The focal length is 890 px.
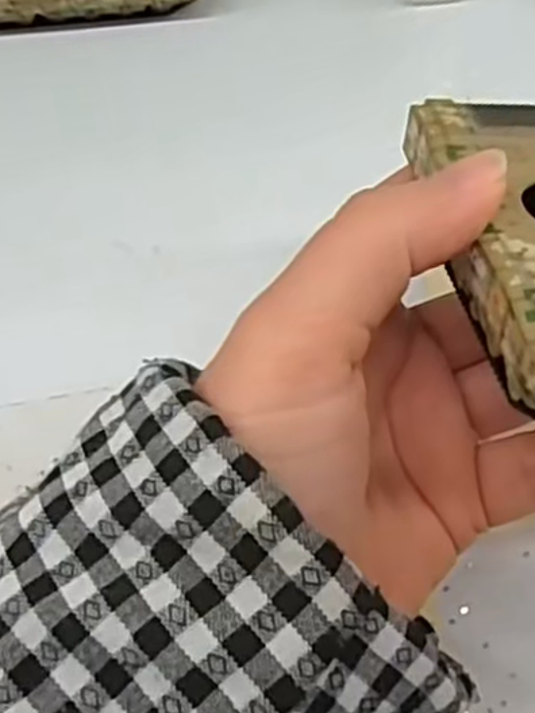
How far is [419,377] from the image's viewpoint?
0.202 m

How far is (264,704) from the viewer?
0.441 feet

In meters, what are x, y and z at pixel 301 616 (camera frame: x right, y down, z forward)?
(0.005, 0.040, 0.136)

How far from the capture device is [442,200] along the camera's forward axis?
16.0 cm

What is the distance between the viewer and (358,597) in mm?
141

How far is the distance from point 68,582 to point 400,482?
0.263 feet

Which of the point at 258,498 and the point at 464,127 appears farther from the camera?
the point at 464,127

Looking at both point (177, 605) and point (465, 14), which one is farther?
point (465, 14)

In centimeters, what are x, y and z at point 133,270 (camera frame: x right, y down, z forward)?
(-4.1, -2.6, 27.9)

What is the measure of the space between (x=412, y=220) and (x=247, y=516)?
2.35 inches

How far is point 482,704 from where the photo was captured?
224 millimetres

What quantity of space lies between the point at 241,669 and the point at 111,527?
0.104ft

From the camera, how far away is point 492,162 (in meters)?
0.164

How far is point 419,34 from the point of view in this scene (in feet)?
0.993

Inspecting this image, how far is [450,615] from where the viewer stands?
233mm

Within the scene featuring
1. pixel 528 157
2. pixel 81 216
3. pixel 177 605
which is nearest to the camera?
pixel 177 605

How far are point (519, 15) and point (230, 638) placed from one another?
9.74 inches

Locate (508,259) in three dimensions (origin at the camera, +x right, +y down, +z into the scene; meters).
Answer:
(0.044, -0.017, 0.159)

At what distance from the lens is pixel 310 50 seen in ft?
1.008

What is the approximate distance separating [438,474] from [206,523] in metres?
0.072

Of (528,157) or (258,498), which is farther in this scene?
(528,157)

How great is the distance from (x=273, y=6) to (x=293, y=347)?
20.3 cm

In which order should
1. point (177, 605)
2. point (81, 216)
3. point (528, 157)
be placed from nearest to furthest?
point (177, 605)
point (528, 157)
point (81, 216)
